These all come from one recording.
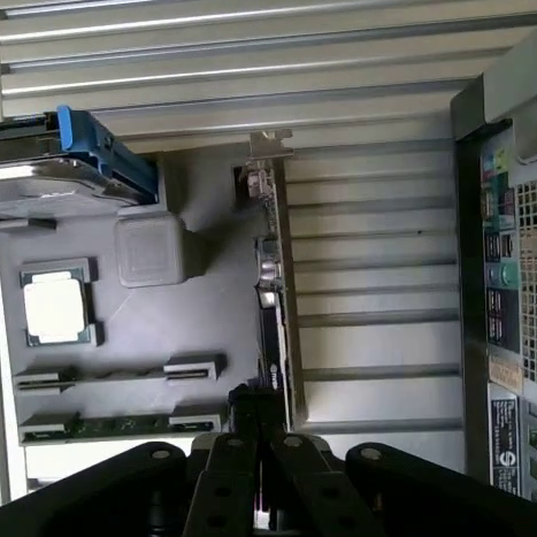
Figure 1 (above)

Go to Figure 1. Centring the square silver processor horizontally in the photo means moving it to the right.
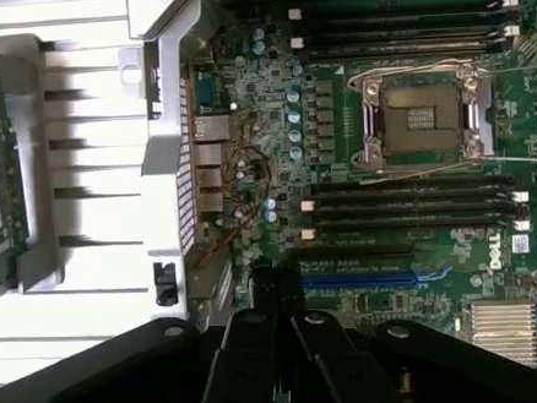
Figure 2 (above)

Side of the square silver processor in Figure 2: right.
